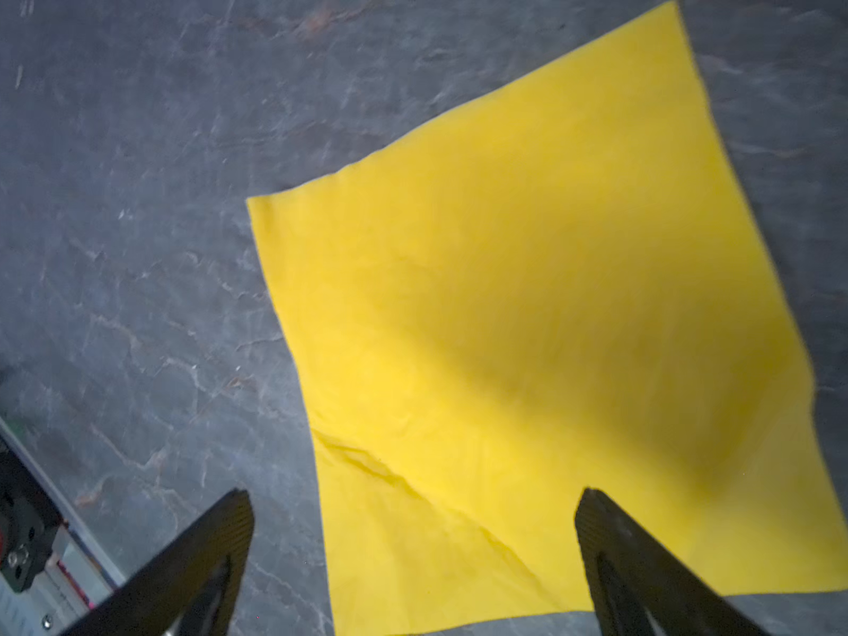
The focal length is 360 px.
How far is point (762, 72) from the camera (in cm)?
12.5
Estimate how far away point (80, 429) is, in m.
0.254
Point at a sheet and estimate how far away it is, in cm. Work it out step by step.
Pixel: (532, 330)
Endpoints: (310, 425), (786, 301)
Apparent span = √((786 − 310)² + (425 − 301)²) = 492 px
Real span ≈ 20.0 cm
Distance = focal length × real span ÷ apparent span = 360 × 20.0 ÷ 492 = 14.6 cm
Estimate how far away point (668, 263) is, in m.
0.133
